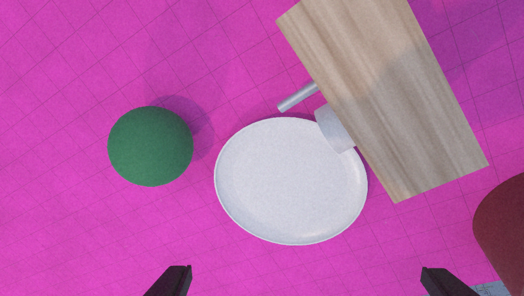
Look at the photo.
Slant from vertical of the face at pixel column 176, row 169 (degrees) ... 27
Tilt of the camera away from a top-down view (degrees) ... 29
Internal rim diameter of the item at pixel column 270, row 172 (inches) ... 5.3
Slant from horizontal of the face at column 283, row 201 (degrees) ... 0
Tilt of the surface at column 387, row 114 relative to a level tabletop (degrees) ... 0
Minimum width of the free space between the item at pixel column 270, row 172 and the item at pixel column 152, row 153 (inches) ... 0.9
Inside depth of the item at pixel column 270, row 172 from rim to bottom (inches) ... 0.3
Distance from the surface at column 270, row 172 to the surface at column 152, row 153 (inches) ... 4.2
